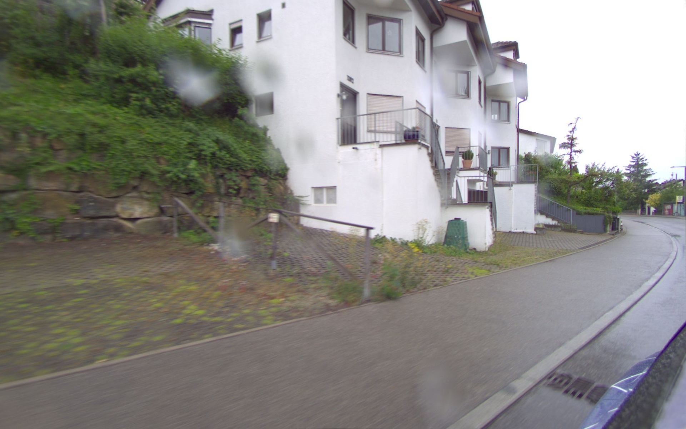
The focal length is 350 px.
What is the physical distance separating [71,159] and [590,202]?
93.7ft

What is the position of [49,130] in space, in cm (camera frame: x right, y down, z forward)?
(-619, -164, 760)

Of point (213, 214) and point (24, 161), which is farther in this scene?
point (213, 214)

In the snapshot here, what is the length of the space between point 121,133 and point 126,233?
2.34 meters

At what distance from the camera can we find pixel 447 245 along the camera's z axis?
11519mm

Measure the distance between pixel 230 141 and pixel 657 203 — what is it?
292ft

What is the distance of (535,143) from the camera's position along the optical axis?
114 ft

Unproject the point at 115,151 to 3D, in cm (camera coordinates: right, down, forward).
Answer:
(-524, -135, 835)

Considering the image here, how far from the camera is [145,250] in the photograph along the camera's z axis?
7321 millimetres

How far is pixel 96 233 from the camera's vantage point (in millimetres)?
7784

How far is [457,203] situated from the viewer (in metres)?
12.5

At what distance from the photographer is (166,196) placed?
8905 mm

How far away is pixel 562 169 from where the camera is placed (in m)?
26.0

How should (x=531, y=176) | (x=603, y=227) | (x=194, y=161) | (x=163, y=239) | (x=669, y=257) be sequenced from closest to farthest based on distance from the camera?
(x=163, y=239) < (x=194, y=161) < (x=669, y=257) < (x=531, y=176) < (x=603, y=227)

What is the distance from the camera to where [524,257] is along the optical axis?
1041 centimetres

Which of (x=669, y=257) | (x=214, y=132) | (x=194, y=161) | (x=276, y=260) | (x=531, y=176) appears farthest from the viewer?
(x=531, y=176)

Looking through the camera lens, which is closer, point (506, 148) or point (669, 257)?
point (669, 257)

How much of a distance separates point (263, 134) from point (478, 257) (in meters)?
8.06

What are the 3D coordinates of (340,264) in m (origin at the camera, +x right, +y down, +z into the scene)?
(0.04, 1.07, 7.32)

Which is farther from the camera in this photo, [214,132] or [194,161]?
[214,132]

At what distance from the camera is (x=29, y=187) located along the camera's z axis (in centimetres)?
715

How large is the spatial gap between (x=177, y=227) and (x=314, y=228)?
4213 millimetres

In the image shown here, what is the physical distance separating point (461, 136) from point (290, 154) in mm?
9689
